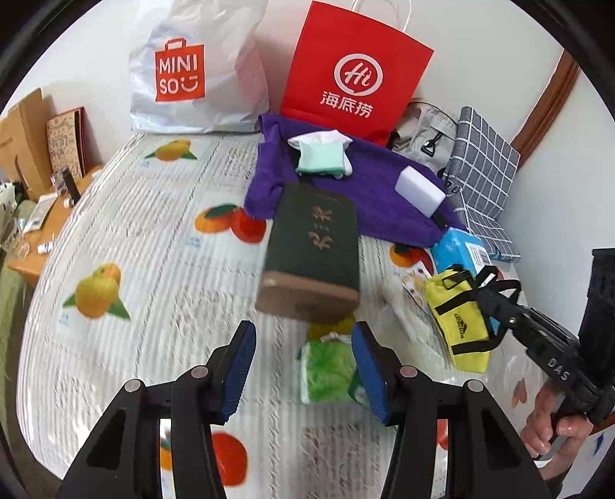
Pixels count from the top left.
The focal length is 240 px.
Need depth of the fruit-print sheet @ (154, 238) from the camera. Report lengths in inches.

Estimated at 8.7 inches.

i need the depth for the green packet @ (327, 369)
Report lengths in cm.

Around 17.6 centimetres.

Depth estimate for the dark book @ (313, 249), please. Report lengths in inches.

7.4 inches, roughly.

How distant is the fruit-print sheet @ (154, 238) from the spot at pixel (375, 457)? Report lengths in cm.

Somewhere around 32.1 centimetres.

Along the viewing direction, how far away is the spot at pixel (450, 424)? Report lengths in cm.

I'd say 5.9 centimetres.

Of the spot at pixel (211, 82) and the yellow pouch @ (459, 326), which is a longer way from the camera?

The spot at pixel (211, 82) lies farther out.

